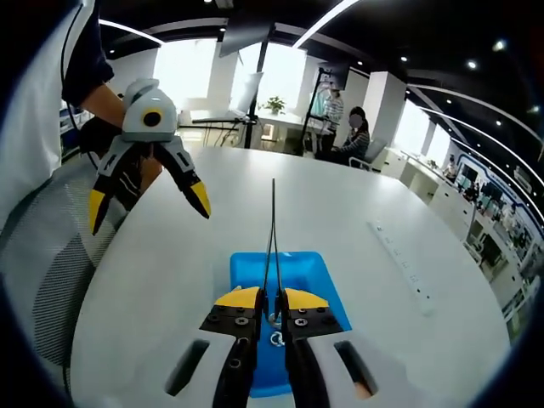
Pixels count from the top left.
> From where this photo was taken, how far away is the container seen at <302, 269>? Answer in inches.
9.6 inches
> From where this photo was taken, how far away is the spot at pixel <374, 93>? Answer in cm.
295.3 centimeters
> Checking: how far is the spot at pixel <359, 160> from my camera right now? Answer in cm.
192.1 centimeters
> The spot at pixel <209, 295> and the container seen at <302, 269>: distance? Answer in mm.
133 millimeters
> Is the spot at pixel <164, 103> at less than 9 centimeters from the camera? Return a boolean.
false
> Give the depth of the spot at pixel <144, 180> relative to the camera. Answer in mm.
675 millimeters
